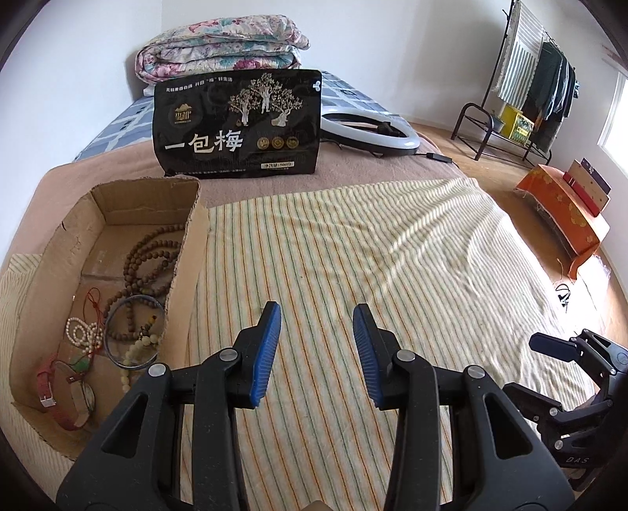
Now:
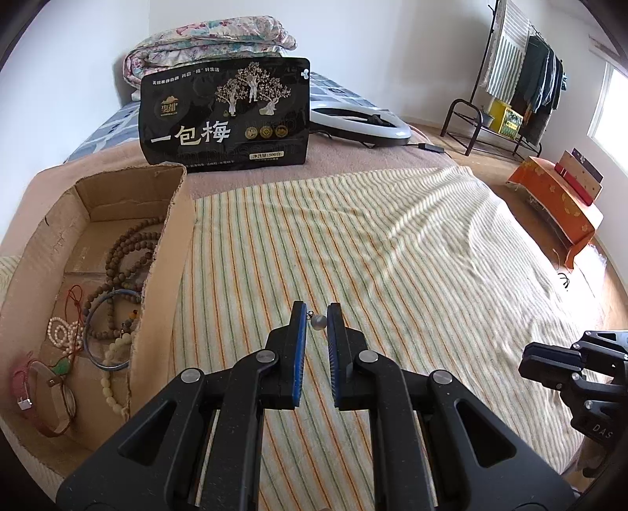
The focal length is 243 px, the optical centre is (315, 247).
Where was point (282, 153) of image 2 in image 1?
[292, 164]
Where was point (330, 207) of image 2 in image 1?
[337, 221]
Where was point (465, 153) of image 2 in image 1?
[475, 158]
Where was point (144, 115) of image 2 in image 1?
[158, 122]
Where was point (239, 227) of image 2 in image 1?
[250, 237]
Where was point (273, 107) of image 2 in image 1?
[285, 118]
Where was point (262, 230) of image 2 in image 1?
[272, 242]
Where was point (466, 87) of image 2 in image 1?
[478, 91]
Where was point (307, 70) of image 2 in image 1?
[319, 81]
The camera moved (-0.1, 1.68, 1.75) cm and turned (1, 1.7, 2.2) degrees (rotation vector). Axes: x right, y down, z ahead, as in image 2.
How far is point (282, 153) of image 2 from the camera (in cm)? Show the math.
Match in image 1: (292, 164)
Lens distortion: small
Corrected for the turn = (292, 164) rotated by (-1, -1.7, -2.2) degrees = (282, 170)
Shift in y = 170 - 153 = 17 px
Pixels from centre = 170 - 247 = -77 px
Depth = (focal length · move down - pixels from centre · move ahead) / shift = (243 · 1.68 - (-77) · 1.75) / 17 = (408.24 - (-134.75)) / 17 = 542.99 / 17 = 31.9 cm
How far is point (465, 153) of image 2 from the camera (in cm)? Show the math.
Match in image 1: (475, 158)
Lens distortion: too large to triangulate
Depth ≈ 144.7 cm
